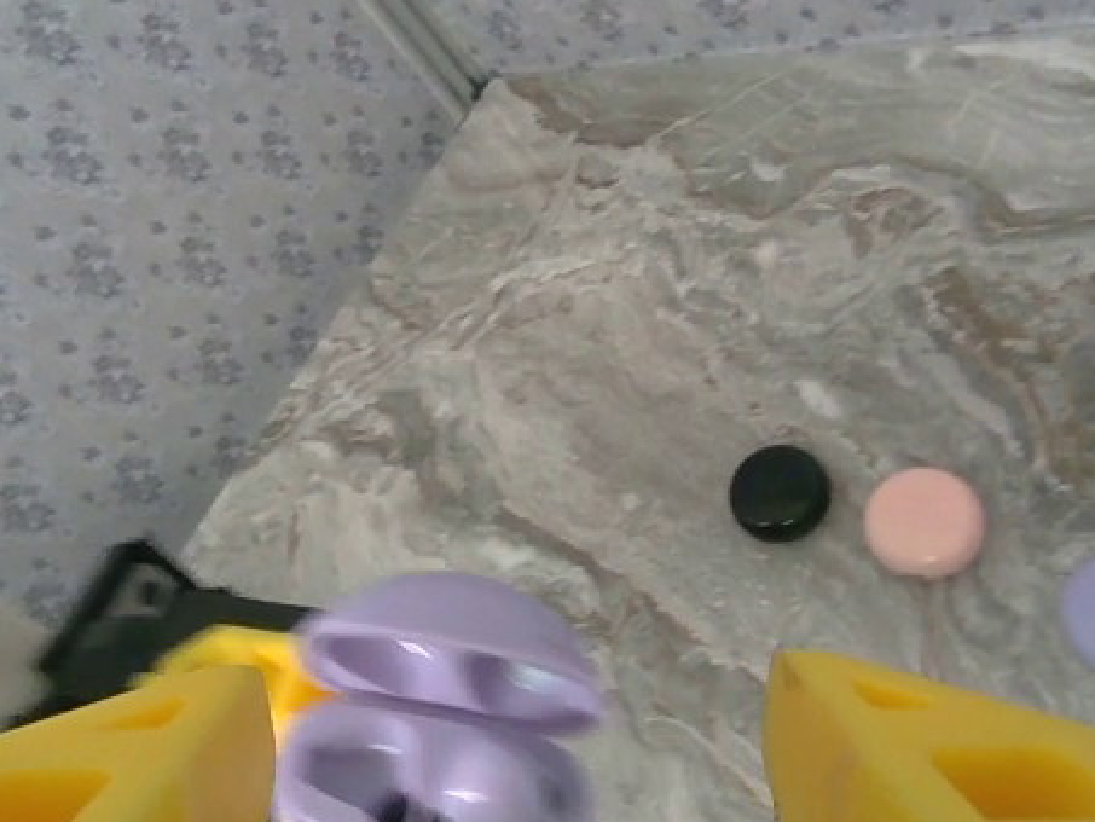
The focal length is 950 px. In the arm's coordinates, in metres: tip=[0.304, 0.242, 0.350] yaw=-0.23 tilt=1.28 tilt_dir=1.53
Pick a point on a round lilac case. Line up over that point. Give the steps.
Round lilac case: pixel (431, 779)
Where the gripper would land: below the picture
Error right in the picture ~ -0.035 m
Error up in the picture ~ 0.009 m
Picture right, in the arm's axes = (cos(yaw), sin(yaw)) = (cos(-0.23), sin(-0.23)) = (0.974, -0.228)
Picture up, in the arm's axes = (-sin(yaw), cos(yaw)) = (0.228, 0.974)
Move = error right * picture right + error up * picture up = -0.035 * (0.974, -0.228) + 0.009 * (0.228, 0.974) = (-0.032, 0.017) m
Target = tip + move = (0.304, 0.242) + (-0.032, 0.017) = (0.272, 0.259) m
Length of the move = sqrt((-0.032)**2 + 0.017**2) = 0.036 m
Lined up to begin with (within 0.02 m)? 0.036 >= 0.02, so no
